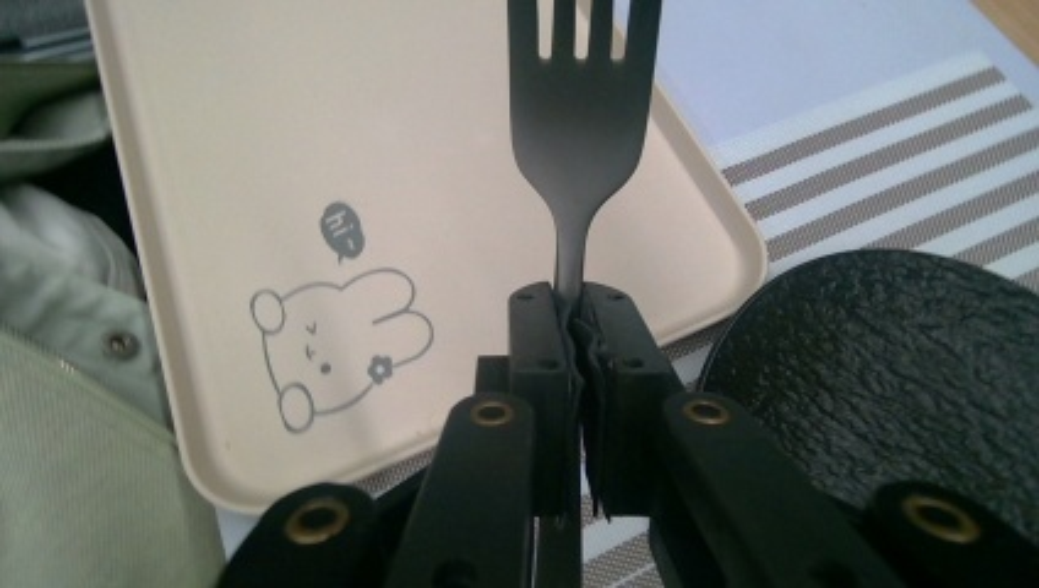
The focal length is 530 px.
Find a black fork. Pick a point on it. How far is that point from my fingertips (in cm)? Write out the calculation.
Where the fingertips would meet: at (560, 324), depth ≈ 11.2 cm
Black fork: at (581, 111), depth ≈ 9.6 cm
Ahead = object depth − fingertip depth = 9.6 − 11.2 = -1.6 cm
Right of the fingertips ≈ 0.3 cm
Down from the fingertips ≈ -3.9 cm
Distance = √(ahead² + right² + down²) = √((-1.6)² + 0.3² + (-3.9)²) = 4.2 cm
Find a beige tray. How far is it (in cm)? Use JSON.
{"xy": [368, 148], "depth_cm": 27.7}
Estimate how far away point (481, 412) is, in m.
0.073
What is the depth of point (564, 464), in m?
0.077
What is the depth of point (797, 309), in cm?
23.3
